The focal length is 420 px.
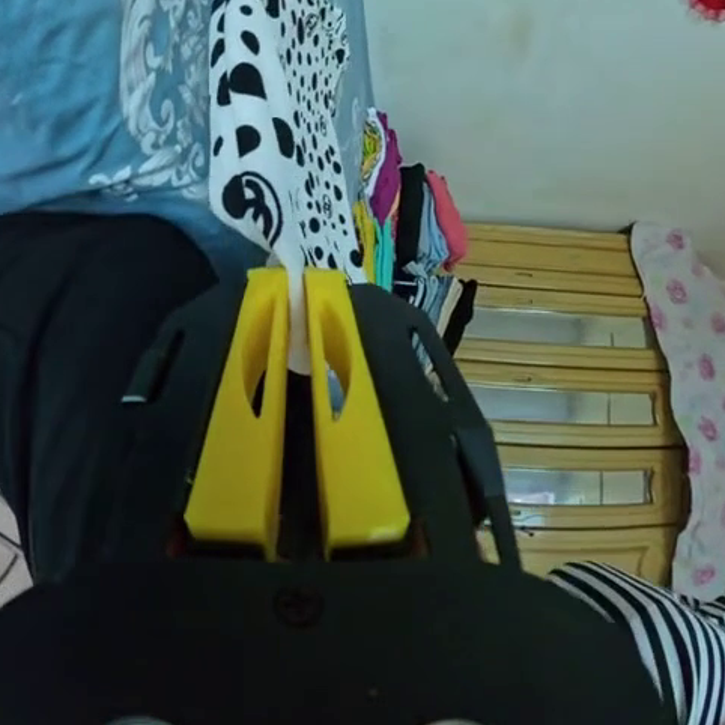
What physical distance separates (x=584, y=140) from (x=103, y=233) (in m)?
1.996

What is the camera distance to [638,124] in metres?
1.429

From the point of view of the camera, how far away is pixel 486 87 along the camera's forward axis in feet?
4.579

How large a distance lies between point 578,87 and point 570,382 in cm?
144.5

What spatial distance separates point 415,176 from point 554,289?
41.65 inches

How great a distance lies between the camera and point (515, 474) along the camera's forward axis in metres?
2.095

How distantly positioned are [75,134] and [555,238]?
2.533 metres

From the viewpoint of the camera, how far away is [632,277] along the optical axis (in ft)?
7.165

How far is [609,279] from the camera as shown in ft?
7.222

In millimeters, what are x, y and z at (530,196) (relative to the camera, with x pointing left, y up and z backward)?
(-934, 857, -2091)

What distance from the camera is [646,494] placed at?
198.8cm

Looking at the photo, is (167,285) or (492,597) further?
(167,285)

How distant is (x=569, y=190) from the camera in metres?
1.984

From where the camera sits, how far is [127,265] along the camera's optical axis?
294mm

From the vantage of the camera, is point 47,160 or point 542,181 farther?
point 542,181

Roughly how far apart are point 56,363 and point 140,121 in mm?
190

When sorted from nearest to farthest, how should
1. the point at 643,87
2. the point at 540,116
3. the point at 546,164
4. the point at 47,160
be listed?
the point at 47,160
the point at 643,87
the point at 540,116
the point at 546,164

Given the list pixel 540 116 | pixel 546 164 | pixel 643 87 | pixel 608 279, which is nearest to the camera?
pixel 643 87

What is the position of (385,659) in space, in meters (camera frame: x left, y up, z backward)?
(-0.004, -0.039, -0.049)

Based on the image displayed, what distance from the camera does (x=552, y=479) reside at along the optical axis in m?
2.074

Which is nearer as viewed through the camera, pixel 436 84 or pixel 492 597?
pixel 492 597

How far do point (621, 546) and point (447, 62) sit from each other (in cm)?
239.5

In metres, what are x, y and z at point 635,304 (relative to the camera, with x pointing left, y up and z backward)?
(-1.567, 0.263, -2.150)
